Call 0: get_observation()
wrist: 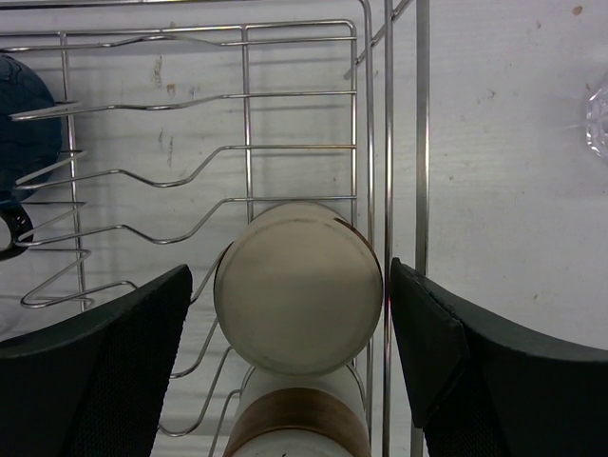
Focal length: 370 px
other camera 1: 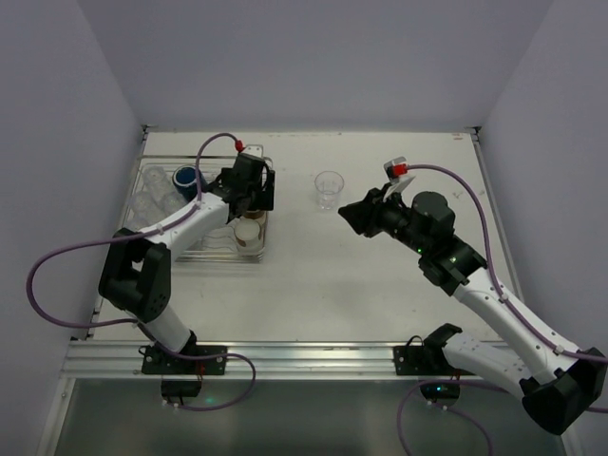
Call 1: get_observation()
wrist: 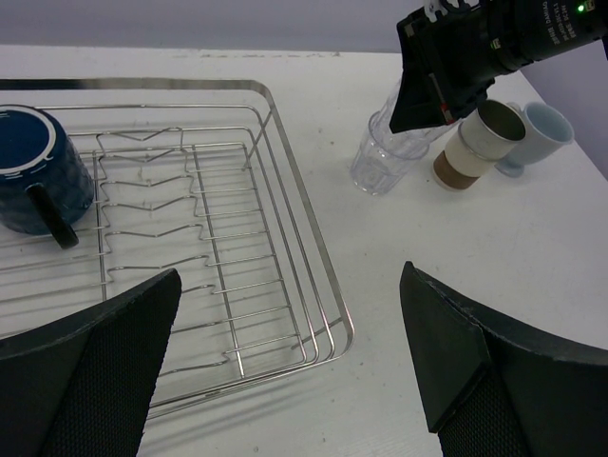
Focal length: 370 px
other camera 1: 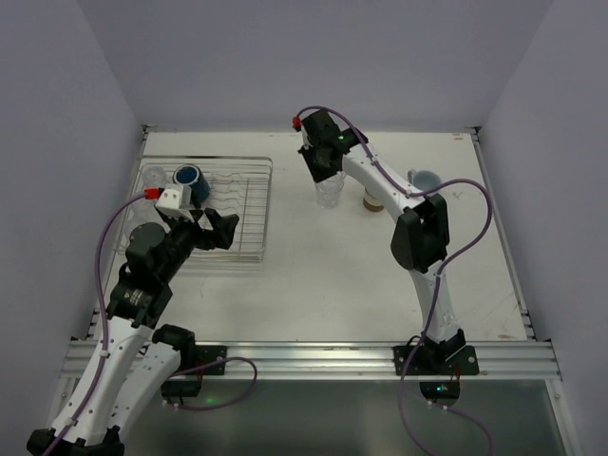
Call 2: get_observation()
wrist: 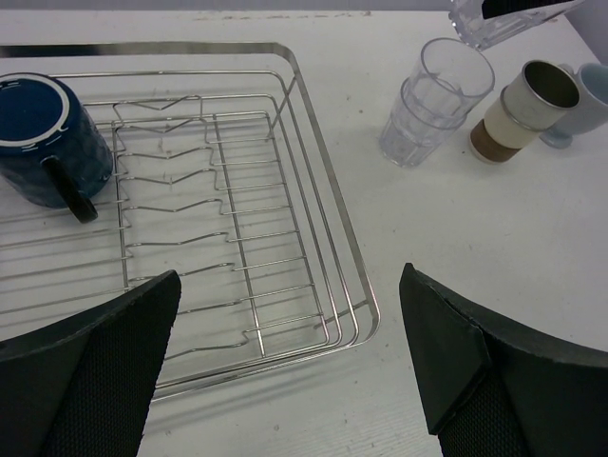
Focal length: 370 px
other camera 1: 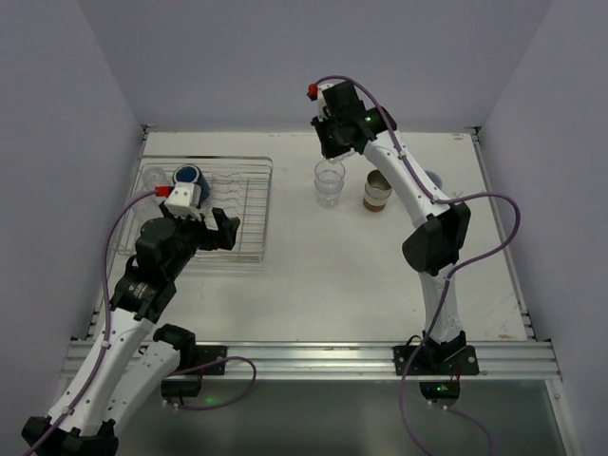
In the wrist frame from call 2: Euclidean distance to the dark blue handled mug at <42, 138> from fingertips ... 9.9 inches
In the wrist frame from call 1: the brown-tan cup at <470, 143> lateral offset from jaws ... right by 8.9 inches
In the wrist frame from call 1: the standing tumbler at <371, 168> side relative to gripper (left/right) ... right
